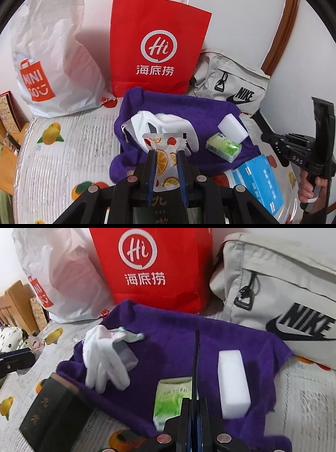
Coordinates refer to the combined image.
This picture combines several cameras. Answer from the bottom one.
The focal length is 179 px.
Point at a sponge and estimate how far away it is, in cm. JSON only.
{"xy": [233, 383], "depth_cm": 20.6}
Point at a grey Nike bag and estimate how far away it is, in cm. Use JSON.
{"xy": [303, 305], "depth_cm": 22.8}
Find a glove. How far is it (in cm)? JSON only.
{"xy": [103, 360], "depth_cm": 23.8}
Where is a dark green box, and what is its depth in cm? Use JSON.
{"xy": [54, 422], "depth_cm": 17.2}
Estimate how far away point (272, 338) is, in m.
0.27
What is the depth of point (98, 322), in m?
0.40
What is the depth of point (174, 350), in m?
0.31
